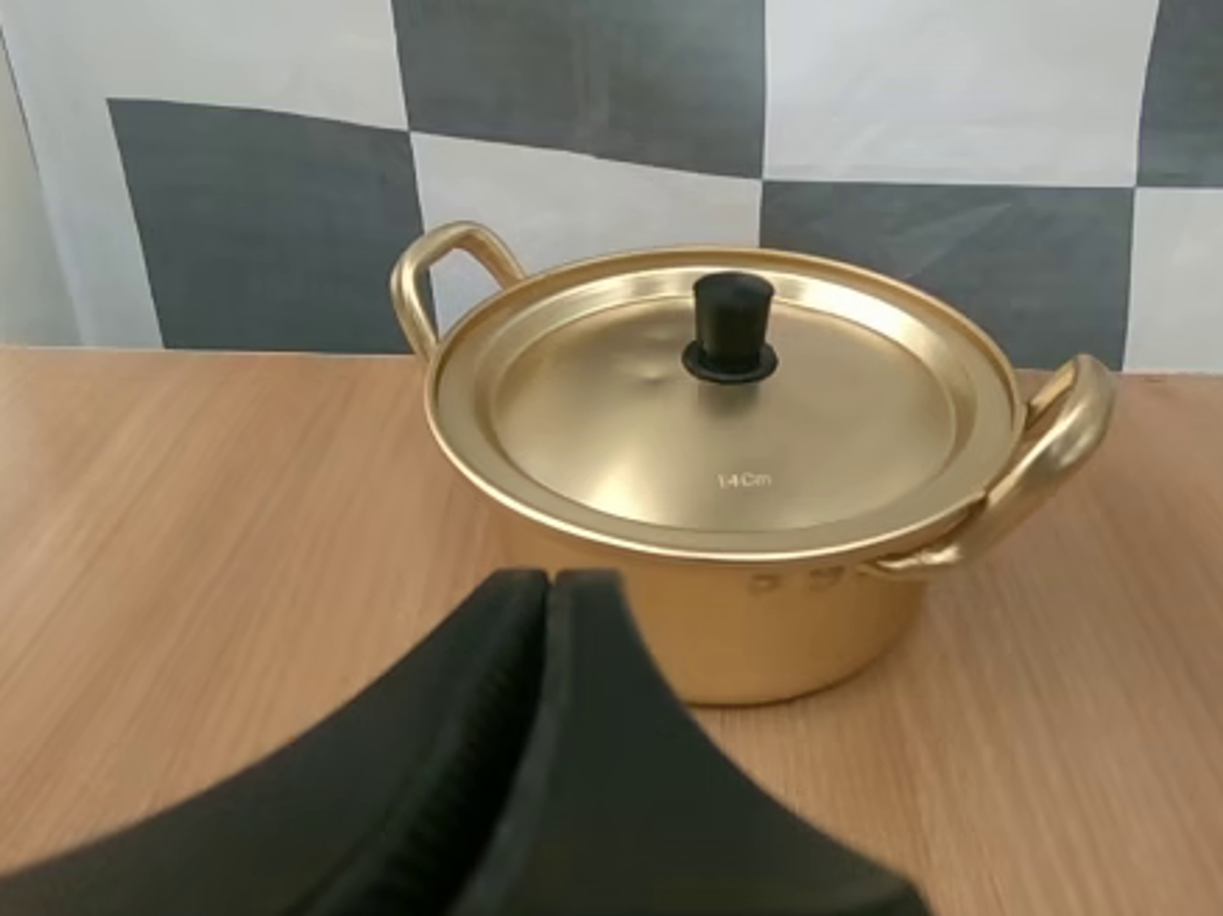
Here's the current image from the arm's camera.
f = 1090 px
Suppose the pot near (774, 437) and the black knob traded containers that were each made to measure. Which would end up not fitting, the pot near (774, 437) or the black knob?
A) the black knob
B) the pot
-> B
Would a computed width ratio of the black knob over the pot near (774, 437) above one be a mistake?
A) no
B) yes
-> B
